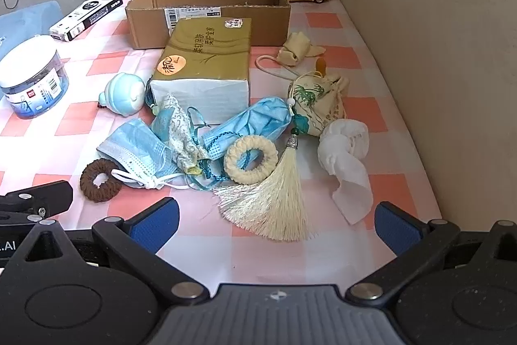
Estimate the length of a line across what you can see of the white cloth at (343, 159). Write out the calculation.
Real size ≈ 9.2 cm
Opposite edges: (341, 119), (347, 221)
Apparent size = √((347 − 341)² + (221 − 119)²) = 102 px
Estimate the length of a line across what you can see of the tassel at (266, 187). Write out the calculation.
Real size ≈ 7.4 cm
Opposite edges: (214, 192), (301, 184)
Apparent size = √((301 − 214)² + (192 − 184)²) = 87 px
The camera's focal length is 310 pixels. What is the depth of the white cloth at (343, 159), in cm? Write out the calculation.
Distance = focal length × real size ÷ apparent size = 310 × 9.2 ÷ 102 = 28.0 cm
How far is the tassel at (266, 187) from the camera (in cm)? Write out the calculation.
Distance = focal length × real size ÷ apparent size = 310 × 7.4 ÷ 87 = 26.4 cm
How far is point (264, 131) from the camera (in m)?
0.278
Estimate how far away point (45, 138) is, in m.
0.286
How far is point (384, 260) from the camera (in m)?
0.222
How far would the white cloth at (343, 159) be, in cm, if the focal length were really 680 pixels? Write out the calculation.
Distance = focal length × real size ÷ apparent size = 680 × 9.2 ÷ 102 = 61.3 cm
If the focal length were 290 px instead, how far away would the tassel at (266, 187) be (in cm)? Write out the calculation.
Distance = focal length × real size ÷ apparent size = 290 × 7.4 ÷ 87 = 24.7 cm
